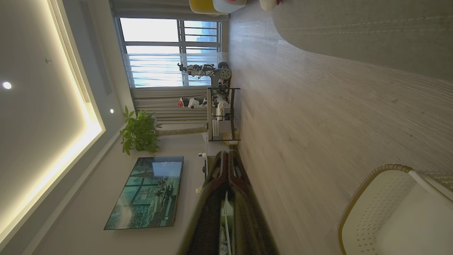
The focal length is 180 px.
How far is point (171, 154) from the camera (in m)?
3.160
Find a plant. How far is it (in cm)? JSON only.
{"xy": [139, 132], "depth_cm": 344.3}
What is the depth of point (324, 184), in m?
0.742
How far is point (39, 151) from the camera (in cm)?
233.9
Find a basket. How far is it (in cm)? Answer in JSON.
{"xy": [375, 209], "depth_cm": 39.0}
